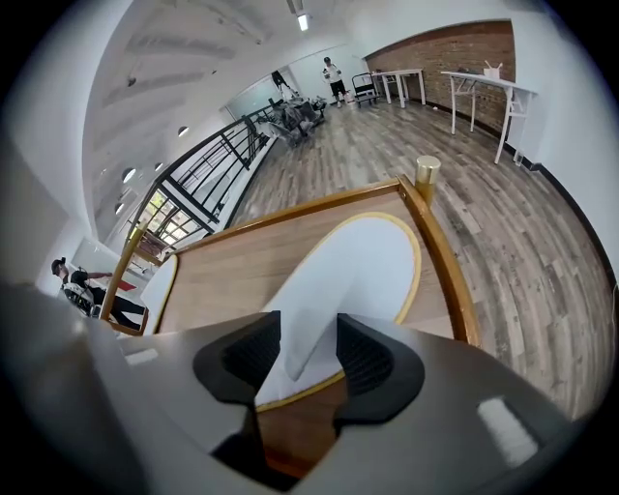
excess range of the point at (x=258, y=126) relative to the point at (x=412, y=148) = 92 cm
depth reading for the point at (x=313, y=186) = 146 cm
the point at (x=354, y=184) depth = 122 cm
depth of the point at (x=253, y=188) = 214 cm
